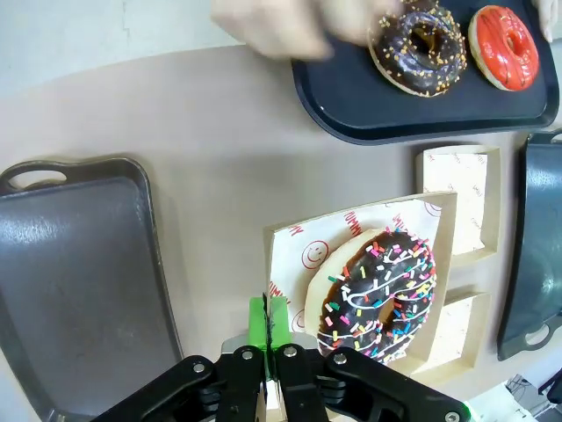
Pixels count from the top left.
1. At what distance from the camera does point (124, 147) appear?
around 30.6 centimetres
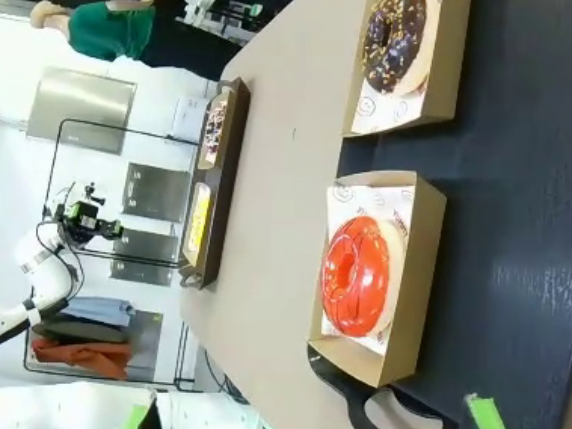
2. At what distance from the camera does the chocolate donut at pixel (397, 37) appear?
around 39.8 centimetres
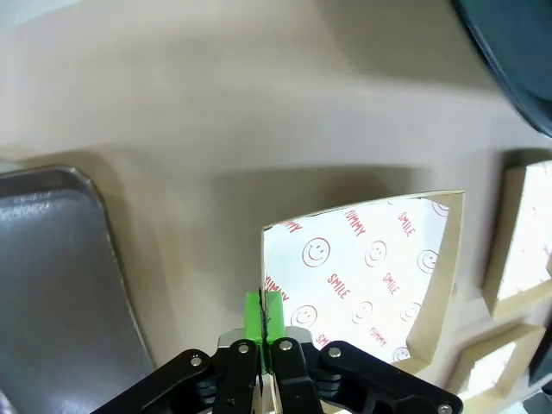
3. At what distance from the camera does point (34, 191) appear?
around 17.0 centimetres
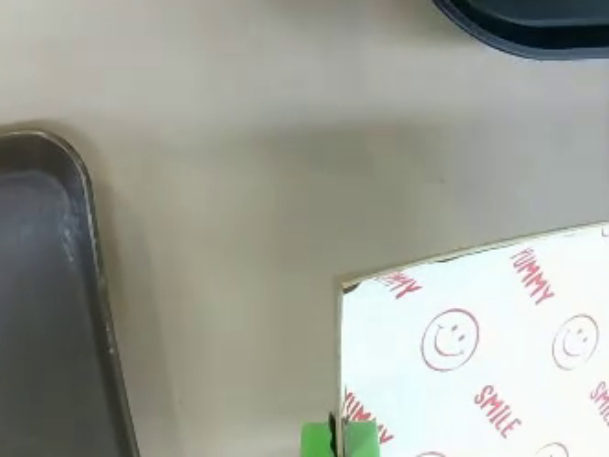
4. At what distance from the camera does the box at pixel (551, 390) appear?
around 17.0 centimetres
